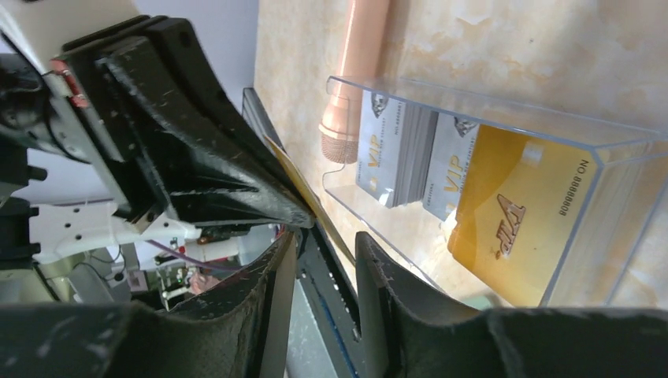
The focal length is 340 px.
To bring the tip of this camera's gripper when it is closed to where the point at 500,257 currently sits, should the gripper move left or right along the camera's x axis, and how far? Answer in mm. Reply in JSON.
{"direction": "right", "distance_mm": 88}

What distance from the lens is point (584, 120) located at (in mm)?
159

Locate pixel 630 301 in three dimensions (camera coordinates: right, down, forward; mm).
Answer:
(138, 51, 156)

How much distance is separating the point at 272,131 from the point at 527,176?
525 mm

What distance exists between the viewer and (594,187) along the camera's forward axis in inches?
4.90

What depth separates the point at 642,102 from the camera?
142mm

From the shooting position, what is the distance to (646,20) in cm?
13.8

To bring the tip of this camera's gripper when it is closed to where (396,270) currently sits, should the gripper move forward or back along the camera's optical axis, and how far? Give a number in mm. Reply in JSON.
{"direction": "back", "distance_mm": 49}

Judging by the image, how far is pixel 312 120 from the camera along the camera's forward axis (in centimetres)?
45.5

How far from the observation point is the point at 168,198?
0.612 feet

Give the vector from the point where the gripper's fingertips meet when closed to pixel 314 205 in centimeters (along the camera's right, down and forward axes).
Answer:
(-0.7, -1.3, 3.8)

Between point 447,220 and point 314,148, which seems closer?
point 447,220

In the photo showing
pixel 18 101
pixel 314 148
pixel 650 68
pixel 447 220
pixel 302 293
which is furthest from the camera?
pixel 302 293

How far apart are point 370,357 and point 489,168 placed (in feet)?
0.379

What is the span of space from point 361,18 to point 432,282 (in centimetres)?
22.0

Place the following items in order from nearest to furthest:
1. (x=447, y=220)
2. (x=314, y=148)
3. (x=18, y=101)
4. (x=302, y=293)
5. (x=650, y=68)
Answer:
(x=650, y=68), (x=18, y=101), (x=447, y=220), (x=314, y=148), (x=302, y=293)

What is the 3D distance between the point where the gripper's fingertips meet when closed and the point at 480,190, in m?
0.087

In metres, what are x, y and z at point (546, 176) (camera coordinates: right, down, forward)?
(0.091, -0.007, 0.145)

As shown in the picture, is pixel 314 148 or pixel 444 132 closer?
pixel 444 132

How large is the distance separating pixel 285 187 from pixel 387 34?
182 mm

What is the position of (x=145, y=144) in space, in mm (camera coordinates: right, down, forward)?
(-92, -23, 166)

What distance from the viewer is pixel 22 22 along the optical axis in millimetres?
137

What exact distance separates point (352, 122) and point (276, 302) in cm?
22.2

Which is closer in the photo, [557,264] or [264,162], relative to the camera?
[557,264]

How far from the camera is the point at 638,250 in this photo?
0.151 meters

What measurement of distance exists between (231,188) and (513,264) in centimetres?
15.0

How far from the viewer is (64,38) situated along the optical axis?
0.144 m
